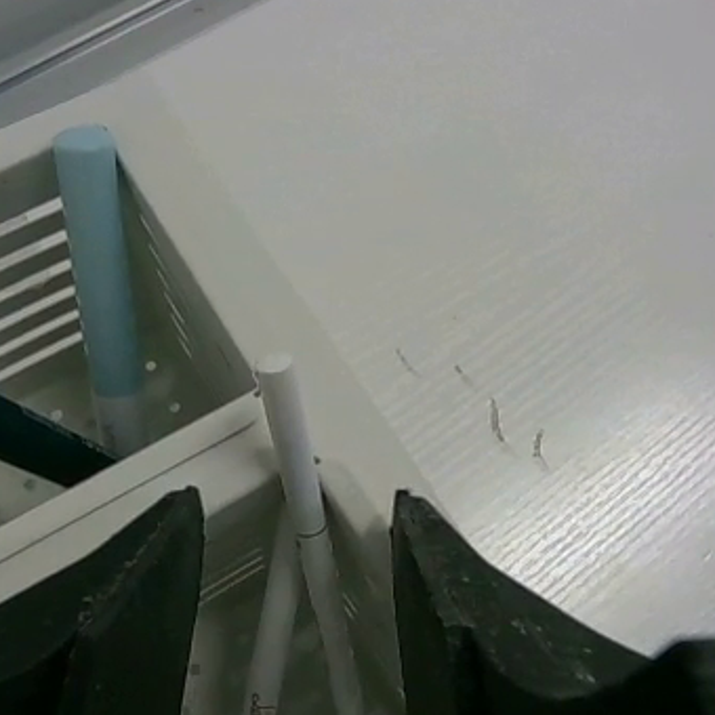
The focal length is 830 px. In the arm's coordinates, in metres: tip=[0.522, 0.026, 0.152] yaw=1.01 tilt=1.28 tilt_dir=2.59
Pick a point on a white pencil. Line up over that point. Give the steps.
White pencil: at (280, 394)
Where the gripper would land: (300, 523)
Gap right in the picture ~ -0.002 m
Gap up in the picture ~ 0.016 m
Picture right, in the arm's axes = (cos(yaw), sin(yaw)) = (cos(1.01), sin(1.01)) = (0.532, 0.847)
Picture up, in the arm's axes = (-sin(yaw), cos(yaw)) = (-0.847, 0.532)
Move = gap right * picture right + gap up * picture up = -0.002 * (0.532, 0.847) + 0.016 * (-0.847, 0.532) = (-0.015, 0.007) m
Target = tip + move = (0.522, 0.026) + (-0.015, 0.007) = (0.507, 0.033) m
Length of the move = sqrt((-0.015)**2 + 0.007**2) = 0.017 m
Already lined up (within 0.02 m)? 0.017 < 0.02, so yes
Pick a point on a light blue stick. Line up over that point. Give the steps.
Light blue stick: at (85, 148)
Where the gripper would land: (300, 523)
Gap right in the picture ~ -0.045 m
Gap up in the picture ~ 0.079 m
Picture right, in the arm's axes = (cos(yaw), sin(yaw)) = (cos(1.01), sin(1.01)) = (0.532, 0.847)
Picture up, in the arm's axes = (-sin(yaw), cos(yaw)) = (-0.847, 0.532)
Move = gap right * picture right + gap up * picture up = -0.045 * (0.532, 0.847) + 0.079 * (-0.847, 0.532) = (-0.091, 0.004) m
Target = tip + move = (0.522, 0.026) + (-0.091, 0.004) = (0.431, 0.030) m
Length of the move = sqrt((-0.091)**2 + 0.004**2) = 0.091 m
Already lined up (within 0.02 m)? 0.091 >= 0.02, so no
